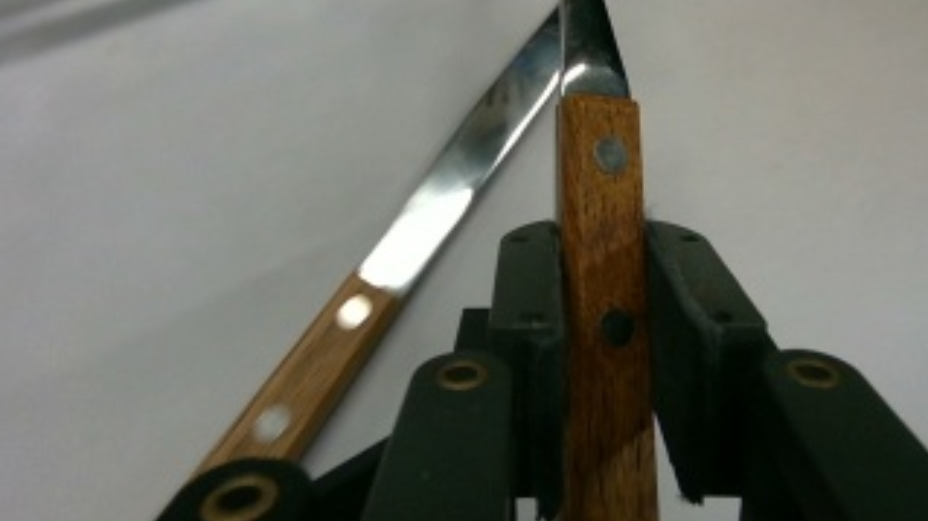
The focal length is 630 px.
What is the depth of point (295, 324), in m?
0.14
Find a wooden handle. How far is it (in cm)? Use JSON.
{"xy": [609, 513], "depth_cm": 7.9}
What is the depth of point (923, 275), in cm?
18.2
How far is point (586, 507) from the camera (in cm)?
8.0
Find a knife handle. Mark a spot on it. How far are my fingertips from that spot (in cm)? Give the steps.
Where the fingertips would meet: pixel (600, 272), depth ≈ 11.4 cm
Knife handle: pixel (283, 417), depth ≈ 12.9 cm
Forward = object depth - fingertip depth = 12.9 - 11.4 = 1.5 cm
Right of the fingertips ≈ -6.3 cm
Down from the fingertips ≈ 3.1 cm
Distance = √(forward² + right² + down²) = √(1.5² + (-6.3)² + 3.1²) = 7.2 cm
